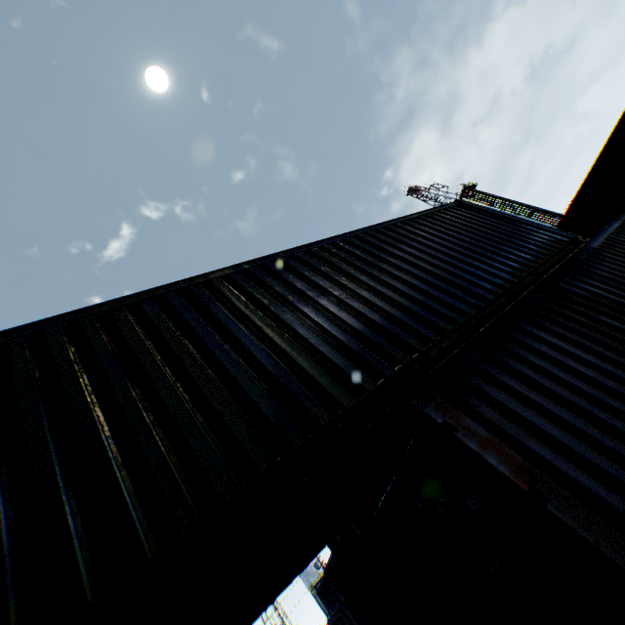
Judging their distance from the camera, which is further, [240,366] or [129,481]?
[240,366]

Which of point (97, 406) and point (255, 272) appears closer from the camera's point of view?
point (97, 406)

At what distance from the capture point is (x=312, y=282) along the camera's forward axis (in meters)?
4.41

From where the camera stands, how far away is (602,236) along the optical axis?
7.20 meters

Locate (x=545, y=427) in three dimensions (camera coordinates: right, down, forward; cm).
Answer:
(211, 104, 283)

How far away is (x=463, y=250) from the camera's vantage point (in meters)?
5.76

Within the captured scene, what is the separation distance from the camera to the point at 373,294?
4316mm

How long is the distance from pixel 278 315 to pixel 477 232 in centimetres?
510

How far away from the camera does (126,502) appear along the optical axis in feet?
6.60

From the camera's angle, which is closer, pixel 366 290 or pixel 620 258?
pixel 366 290

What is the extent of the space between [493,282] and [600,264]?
2.92m

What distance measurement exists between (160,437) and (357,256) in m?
3.90

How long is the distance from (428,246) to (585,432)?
3.79 m

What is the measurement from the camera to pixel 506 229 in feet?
22.7

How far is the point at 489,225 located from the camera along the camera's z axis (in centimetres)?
710

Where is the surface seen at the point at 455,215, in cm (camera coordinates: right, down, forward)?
(339, -230, 739)

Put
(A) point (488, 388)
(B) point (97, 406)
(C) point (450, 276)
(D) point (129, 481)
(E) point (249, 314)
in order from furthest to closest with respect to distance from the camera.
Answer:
(C) point (450, 276) > (E) point (249, 314) > (A) point (488, 388) > (B) point (97, 406) > (D) point (129, 481)

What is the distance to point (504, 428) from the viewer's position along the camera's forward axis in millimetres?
2783

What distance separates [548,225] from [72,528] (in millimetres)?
55892

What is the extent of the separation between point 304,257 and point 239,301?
1.53m

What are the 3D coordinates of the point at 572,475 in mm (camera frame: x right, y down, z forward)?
(2071, 1294, 2486)

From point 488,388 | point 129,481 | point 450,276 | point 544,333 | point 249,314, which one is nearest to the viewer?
point 129,481

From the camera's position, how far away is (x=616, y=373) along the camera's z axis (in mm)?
3496
